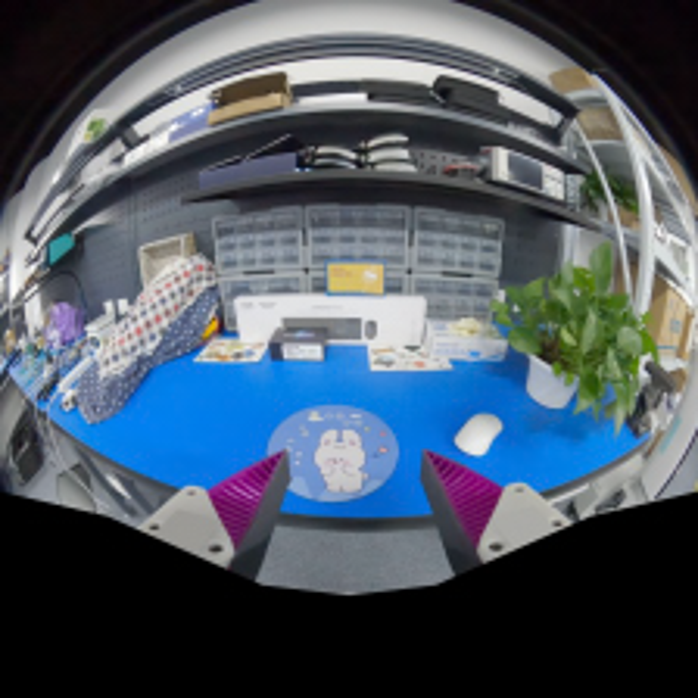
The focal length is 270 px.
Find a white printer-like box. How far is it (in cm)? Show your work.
Pixel: (325, 316)
Edge pixels: (237, 317), (424, 323)
Apparent size = √((424 − 237)² + (323 − 317)²) = 187 px
Actual size ≈ 52.8 cm
Distance = focal length × actual size / apparent size = 270 × 52.8 / 187 = 76.2 cm
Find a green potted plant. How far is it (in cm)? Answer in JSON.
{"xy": [581, 325], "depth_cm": 35.2}
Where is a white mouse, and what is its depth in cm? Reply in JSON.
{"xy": [478, 434], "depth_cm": 40.0}
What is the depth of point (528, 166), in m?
0.408
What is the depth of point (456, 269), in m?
0.715
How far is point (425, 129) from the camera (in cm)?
63.4
